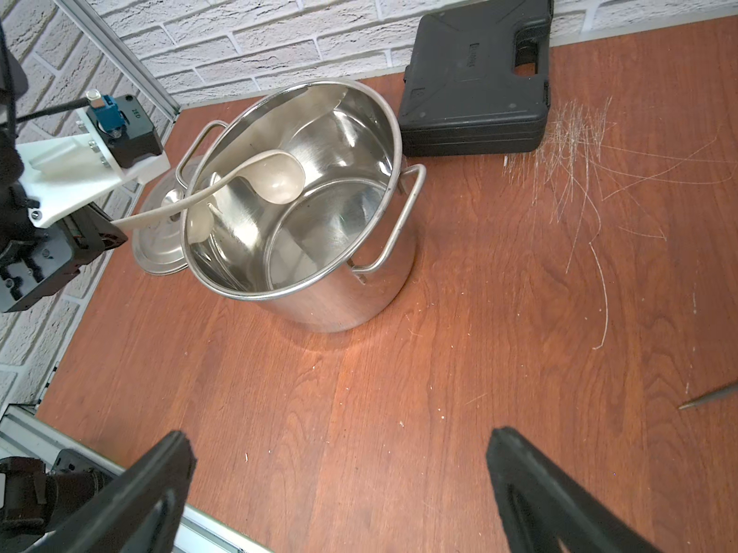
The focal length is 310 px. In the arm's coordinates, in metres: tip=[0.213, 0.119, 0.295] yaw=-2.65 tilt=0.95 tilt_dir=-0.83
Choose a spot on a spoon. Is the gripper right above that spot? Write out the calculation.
Spoon: pixel (278, 182)
Where the gripper would land: (429, 436)
Offset right in the image ≈ -0.174 m
Offset up in the image ≈ 0.308 m
Image right, in the arm's axes = (cos(yaw), sin(yaw)) = (cos(-2.65), sin(-2.65)) = (-0.882, -0.472)
Image up, in the arm's axes = (-sin(yaw), cos(yaw)) = (0.472, -0.882)
Move = offset right * image right + offset up * image up = -0.174 * (-0.882, -0.472) + 0.308 * (0.472, -0.882) = (0.299, -0.190) m
Goal = tip + move = (0.213, 0.119) + (0.299, -0.190) = (0.512, -0.071) m
Length of the move = sqrt(0.299^2 + (-0.190)^2) = 0.354 m
Lined up (within 0.02 m)? 0.354 >= 0.02, so no
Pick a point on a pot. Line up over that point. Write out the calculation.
Pot: pixel (322, 306)
Where the gripper would land: (429, 436)
Offset right in the image ≈ -0.087 m
Offset up in the image ≈ 0.112 m
Image right, in the arm's axes = (cos(yaw), sin(yaw)) = (cos(-2.65), sin(-2.65)) = (-0.882, -0.472)
Image up, in the arm's axes = (-sin(yaw), cos(yaw)) = (0.472, -0.882)
Move = offset right * image right + offset up * image up = -0.087 * (-0.882, -0.472) + 0.112 * (0.472, -0.882) = (0.130, -0.058) m
Goal = tip + move = (0.213, 0.119) + (0.130, -0.058) = (0.343, 0.061) m
Length of the move = sqrt(0.130^2 + (-0.058)^2) = 0.142 m
Lined up to begin with (within 0.02 m)? 0.142 >= 0.02, so no
